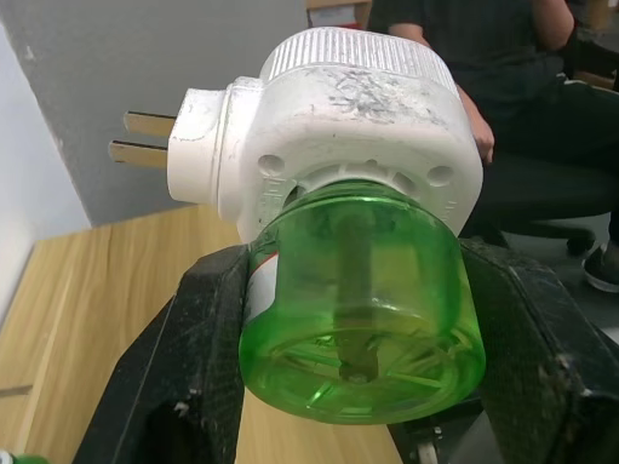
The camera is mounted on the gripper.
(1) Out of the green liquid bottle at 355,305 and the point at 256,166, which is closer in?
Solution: The green liquid bottle at 355,305
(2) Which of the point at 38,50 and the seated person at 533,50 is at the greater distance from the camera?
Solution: The seated person at 533,50
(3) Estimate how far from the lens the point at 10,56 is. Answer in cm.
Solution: 58.2 cm
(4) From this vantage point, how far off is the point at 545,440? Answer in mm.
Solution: 64 mm
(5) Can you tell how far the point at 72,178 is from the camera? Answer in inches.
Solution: 27.5 in
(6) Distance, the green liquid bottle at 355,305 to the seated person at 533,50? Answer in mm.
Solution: 1032 mm
